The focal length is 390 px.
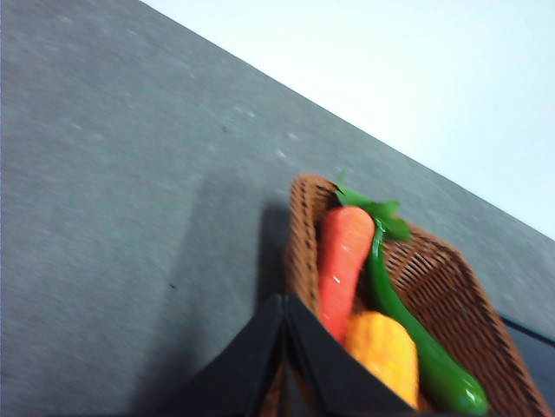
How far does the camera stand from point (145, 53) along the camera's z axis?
50.9cm

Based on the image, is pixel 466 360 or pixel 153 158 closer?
pixel 466 360

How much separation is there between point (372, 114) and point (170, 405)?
2.455ft

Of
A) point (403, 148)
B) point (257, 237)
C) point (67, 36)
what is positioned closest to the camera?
point (257, 237)

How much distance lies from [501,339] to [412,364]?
0.117 m

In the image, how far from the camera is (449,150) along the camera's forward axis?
31.89 inches

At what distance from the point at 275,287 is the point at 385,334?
9.9 centimetres

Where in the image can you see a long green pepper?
(416, 340)

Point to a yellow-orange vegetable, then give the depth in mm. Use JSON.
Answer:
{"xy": [386, 352], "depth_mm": 230}

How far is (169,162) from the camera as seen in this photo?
36.1 centimetres

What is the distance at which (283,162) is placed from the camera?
48.6 cm

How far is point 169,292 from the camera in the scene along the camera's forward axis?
255 millimetres

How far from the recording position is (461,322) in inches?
13.31

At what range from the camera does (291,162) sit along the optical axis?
501 millimetres

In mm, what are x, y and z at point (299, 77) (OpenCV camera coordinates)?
(20, -238, 721)

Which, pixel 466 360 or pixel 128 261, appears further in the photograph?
pixel 466 360

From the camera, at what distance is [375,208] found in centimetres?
34.4

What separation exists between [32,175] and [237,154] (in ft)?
0.692

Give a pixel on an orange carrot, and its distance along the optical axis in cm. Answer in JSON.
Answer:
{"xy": [342, 261], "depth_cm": 28.8}

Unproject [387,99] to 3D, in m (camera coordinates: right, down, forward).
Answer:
(0.186, -0.205, 0.745)
